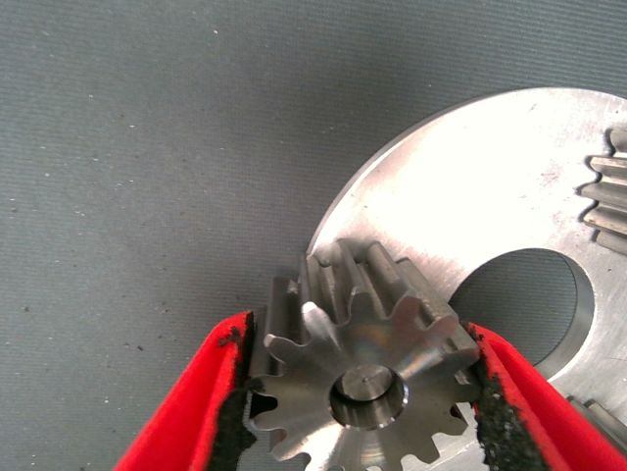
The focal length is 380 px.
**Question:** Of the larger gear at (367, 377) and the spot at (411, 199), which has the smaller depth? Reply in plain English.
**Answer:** That would be the larger gear at (367, 377).

